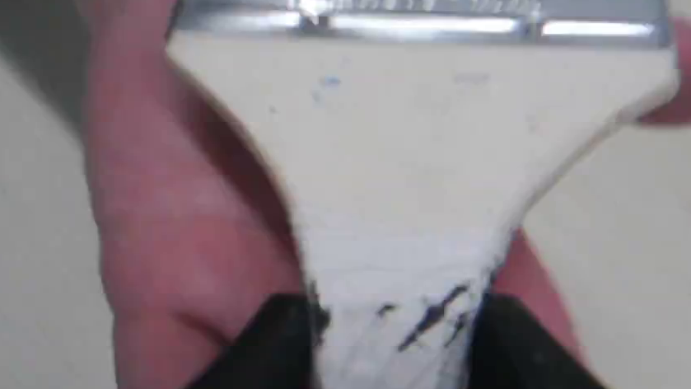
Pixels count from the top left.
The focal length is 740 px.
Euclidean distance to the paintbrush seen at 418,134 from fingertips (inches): 1.5
